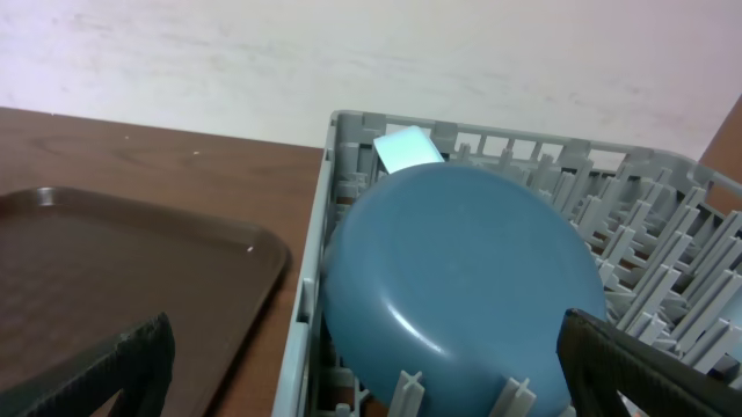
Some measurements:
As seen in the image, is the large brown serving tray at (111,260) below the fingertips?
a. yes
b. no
b
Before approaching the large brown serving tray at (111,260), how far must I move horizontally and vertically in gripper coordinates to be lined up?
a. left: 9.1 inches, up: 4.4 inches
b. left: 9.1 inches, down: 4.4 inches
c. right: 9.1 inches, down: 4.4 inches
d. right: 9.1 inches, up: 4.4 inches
b
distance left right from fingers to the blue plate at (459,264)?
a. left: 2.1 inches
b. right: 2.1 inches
b
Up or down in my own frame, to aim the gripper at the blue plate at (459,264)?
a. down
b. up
a
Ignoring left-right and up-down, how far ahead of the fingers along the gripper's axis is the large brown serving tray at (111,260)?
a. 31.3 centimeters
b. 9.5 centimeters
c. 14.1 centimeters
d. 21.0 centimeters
d
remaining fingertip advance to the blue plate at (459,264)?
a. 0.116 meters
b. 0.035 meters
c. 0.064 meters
a
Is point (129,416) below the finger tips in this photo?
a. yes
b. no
a
